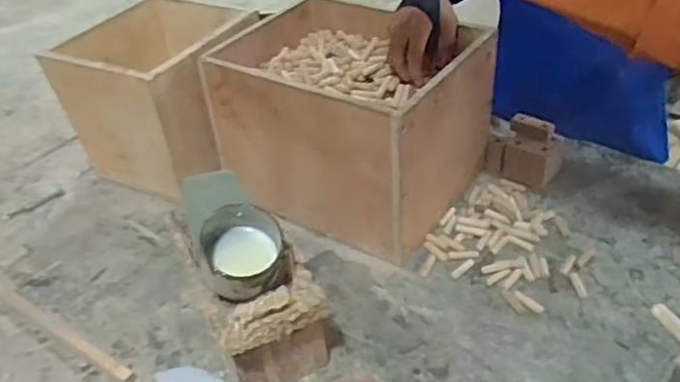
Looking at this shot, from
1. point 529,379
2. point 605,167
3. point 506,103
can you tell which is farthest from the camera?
point 506,103

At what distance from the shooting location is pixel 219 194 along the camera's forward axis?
2.247ft

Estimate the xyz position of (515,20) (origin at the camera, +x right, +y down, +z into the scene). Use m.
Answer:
(0.292, -0.283, 1.056)

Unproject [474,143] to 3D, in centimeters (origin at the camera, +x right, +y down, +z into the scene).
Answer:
(20.5, -7.2, 96.7)

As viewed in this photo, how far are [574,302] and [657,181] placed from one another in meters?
0.298

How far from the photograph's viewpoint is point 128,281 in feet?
2.893

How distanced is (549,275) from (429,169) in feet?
0.677

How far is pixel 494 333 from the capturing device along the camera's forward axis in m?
0.758

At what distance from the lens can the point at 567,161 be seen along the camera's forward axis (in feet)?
3.387

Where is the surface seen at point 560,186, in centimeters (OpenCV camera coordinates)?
(33.8, -0.7, 97.7)

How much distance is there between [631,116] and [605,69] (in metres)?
0.085

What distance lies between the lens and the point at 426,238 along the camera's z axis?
0.896m

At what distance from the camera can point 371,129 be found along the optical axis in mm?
745

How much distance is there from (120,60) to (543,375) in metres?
0.824

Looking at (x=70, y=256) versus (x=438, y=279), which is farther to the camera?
(x=70, y=256)

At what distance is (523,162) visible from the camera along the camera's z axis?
3.175 feet

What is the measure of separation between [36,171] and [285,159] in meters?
0.515

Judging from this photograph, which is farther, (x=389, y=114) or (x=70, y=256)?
(x=70, y=256)

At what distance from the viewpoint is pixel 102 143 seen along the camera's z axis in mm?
1004

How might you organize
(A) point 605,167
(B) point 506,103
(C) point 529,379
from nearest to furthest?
(C) point 529,379 → (A) point 605,167 → (B) point 506,103

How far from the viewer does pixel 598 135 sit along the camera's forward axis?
105.1 centimetres

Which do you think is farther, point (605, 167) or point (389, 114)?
point (605, 167)

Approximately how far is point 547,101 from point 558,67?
62 mm
